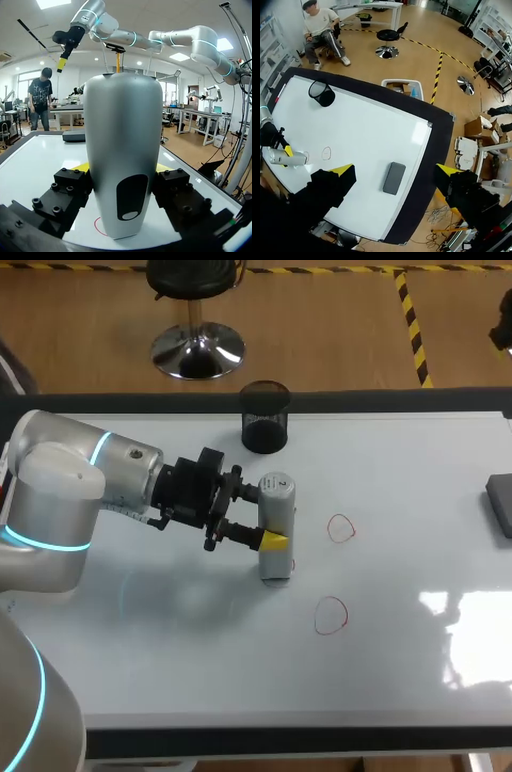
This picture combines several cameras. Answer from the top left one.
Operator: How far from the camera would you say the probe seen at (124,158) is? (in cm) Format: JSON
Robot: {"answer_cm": 6.7}
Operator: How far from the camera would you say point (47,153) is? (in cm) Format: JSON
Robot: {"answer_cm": 29.7}
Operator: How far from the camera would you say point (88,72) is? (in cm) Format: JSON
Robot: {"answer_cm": 445.2}
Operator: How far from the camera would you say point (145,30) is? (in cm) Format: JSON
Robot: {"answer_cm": 186.3}
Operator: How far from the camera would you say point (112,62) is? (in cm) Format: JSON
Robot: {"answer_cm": 422.2}
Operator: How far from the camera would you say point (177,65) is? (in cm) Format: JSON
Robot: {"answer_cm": 388.1}
